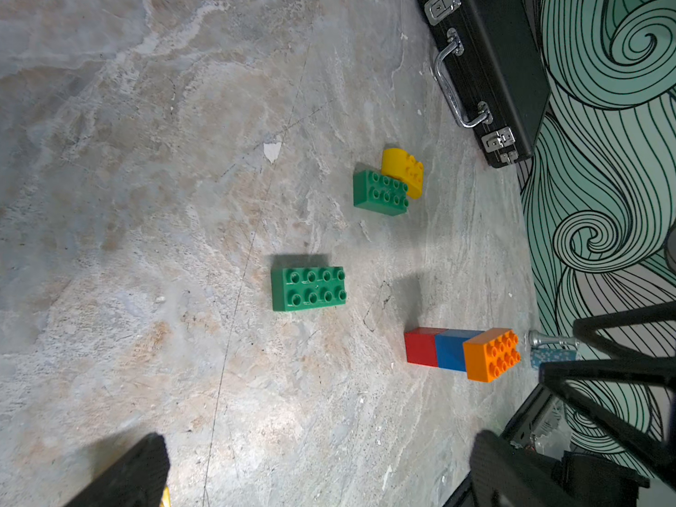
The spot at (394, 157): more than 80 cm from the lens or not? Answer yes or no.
No.
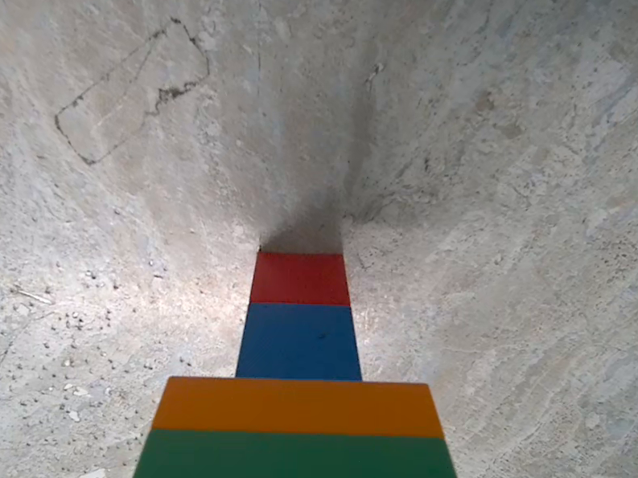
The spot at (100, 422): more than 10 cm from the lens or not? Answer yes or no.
Yes.
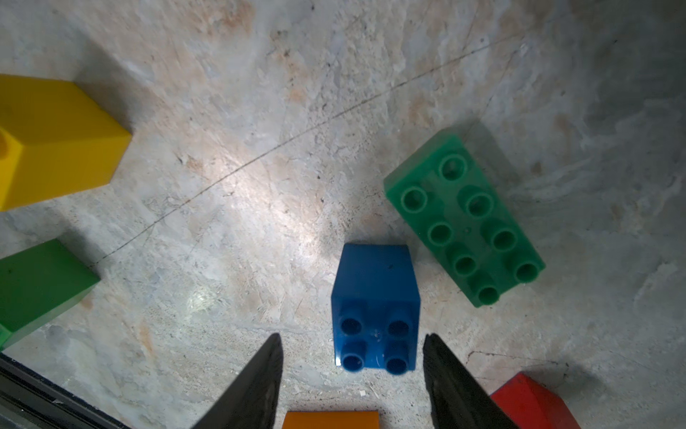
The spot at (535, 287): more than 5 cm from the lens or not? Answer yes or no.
Yes.
